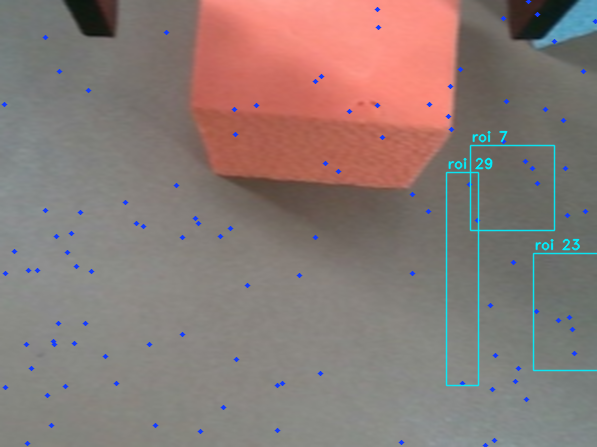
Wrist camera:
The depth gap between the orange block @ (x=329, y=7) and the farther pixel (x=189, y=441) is 40 millimetres.
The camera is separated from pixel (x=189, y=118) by 208 millimetres.
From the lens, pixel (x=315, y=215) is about 205 millimetres away.
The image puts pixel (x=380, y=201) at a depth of 206 millimetres.
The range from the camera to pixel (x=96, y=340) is 196 millimetres.
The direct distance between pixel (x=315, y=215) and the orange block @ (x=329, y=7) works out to 71 millimetres.
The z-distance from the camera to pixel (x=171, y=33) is 213 millimetres.
